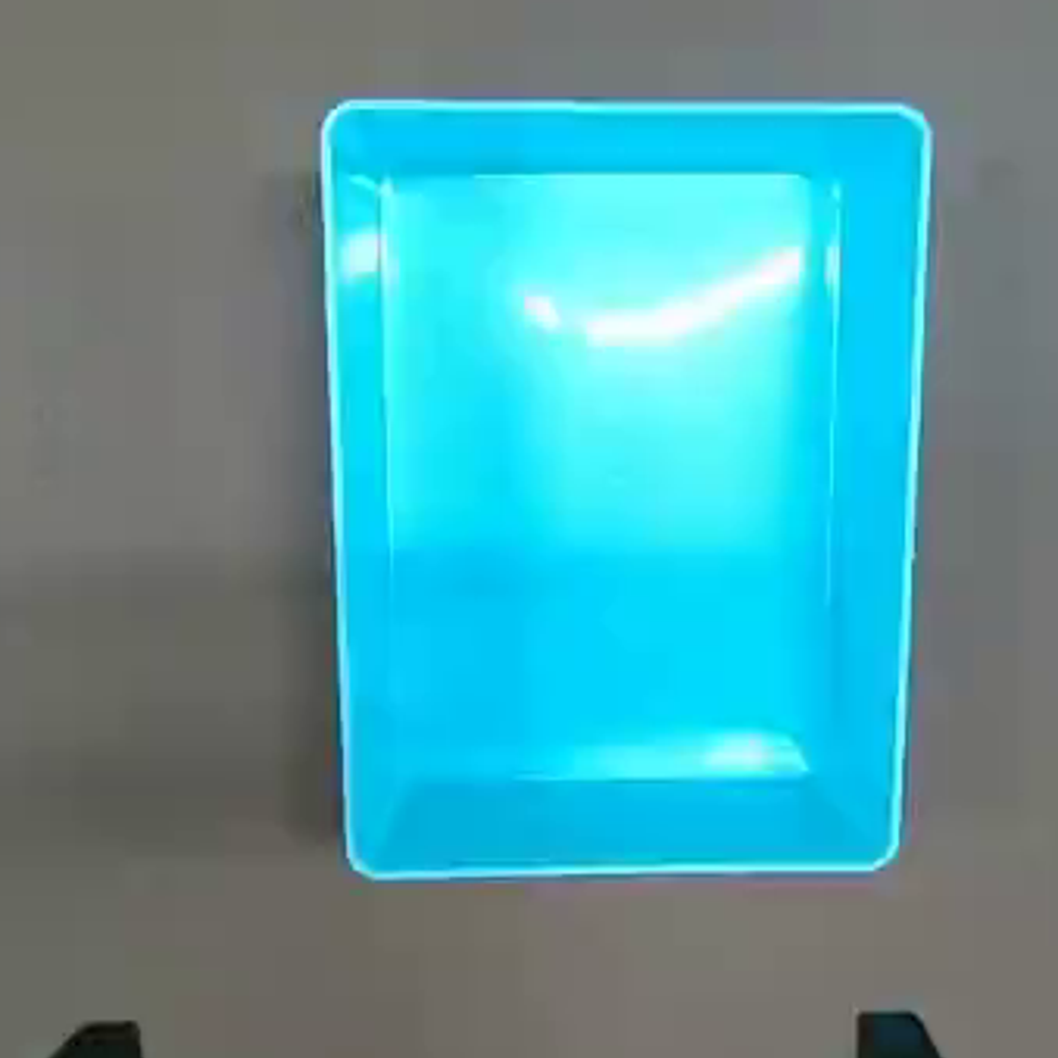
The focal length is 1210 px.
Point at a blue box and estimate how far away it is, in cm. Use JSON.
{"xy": [622, 488], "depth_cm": 59.4}
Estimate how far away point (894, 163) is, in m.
0.506
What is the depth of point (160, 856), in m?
0.621
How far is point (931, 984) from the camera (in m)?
0.647
